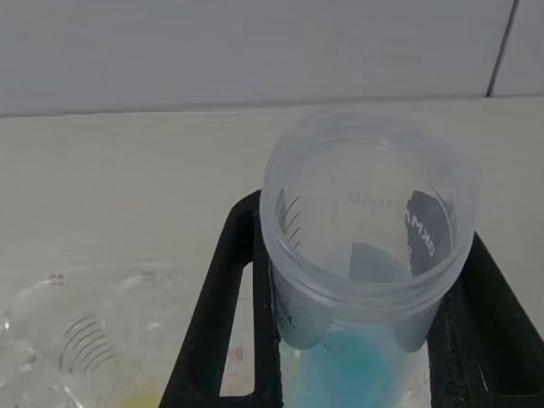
### Give me the difference in range between the spot at column 410, row 56 and the blue test tube at column 349, row 338, the first being farther. I need it in meters. Just the number.
0.296

### Tell me if the spot at column 348, row 70 is beyond 0.2 m from the camera.
yes

### I'd like to know the distance between the spot at column 425, row 302 and the blue test tube at column 349, row 338. I need it in meters. Just the number.
0.015

### From where this photo was taken, how far away is the spot at column 425, row 302 in meters? Just the number.
0.093

### Tell me the distance from the viewpoint to the spot at column 160, row 207. I need it in meters. Just the number.
0.370

### What distance is the spot at column 364, row 58 from the camera at in meters? Just the number.
0.397

